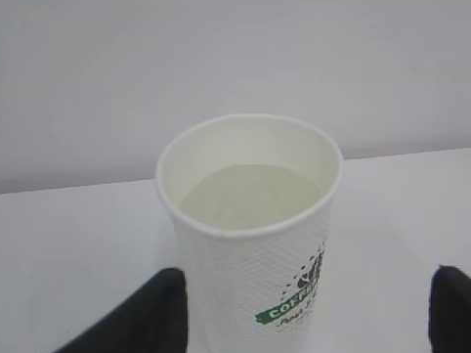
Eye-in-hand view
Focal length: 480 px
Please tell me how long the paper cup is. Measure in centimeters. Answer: About 12.7 centimetres
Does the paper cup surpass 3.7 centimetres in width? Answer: Yes
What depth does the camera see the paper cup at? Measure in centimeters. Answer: About 19.2 centimetres
